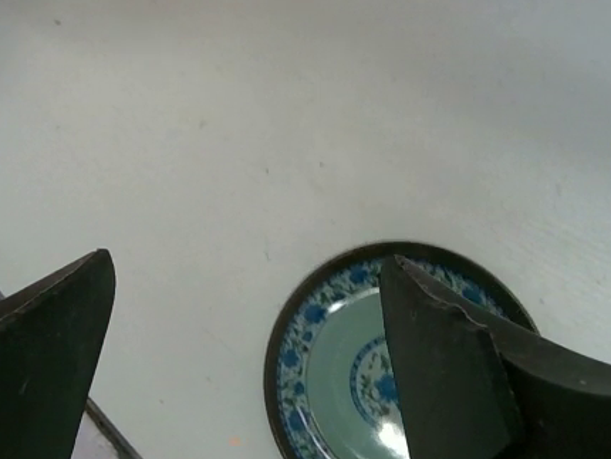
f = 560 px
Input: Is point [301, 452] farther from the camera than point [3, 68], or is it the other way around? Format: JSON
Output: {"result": "point [3, 68]"}
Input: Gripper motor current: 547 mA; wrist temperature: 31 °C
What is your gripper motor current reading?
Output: My gripper motor current is 547 mA.
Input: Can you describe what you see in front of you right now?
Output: I see a pale, slightly marked surface with a round plate on it, decorated with a blue floral pattern around a pale green-gray center. My two dark gripper fingers reach in from the left and right, and the right one covers part of the plate. An edge of the surface shows at the lower left.
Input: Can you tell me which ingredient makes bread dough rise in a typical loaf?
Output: Yeast.
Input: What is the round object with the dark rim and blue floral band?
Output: A patterned plate.
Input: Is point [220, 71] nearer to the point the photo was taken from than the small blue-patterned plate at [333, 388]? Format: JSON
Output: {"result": false}
